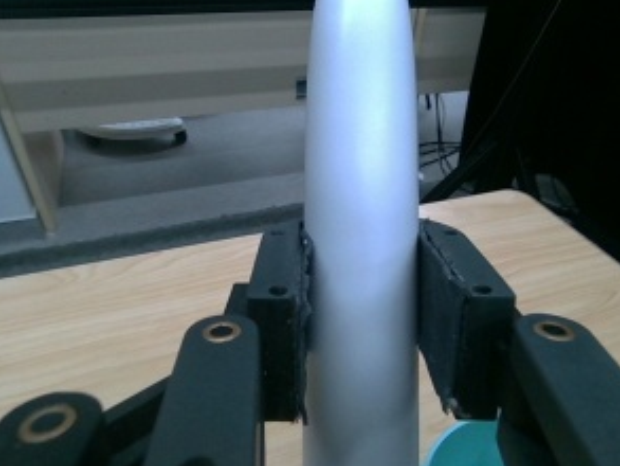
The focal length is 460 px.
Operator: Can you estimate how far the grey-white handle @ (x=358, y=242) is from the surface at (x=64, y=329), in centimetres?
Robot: Straight line: 34.3 centimetres.
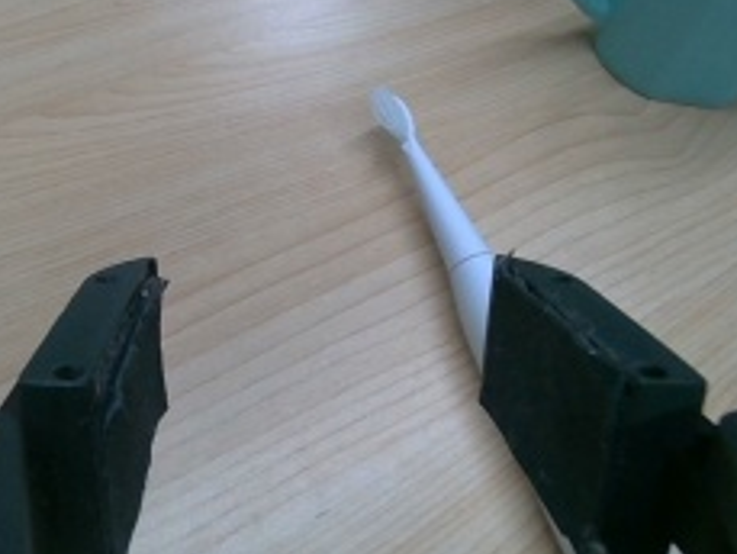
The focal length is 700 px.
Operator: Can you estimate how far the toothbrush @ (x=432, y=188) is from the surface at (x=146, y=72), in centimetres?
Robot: Straight line: 13.0 centimetres.
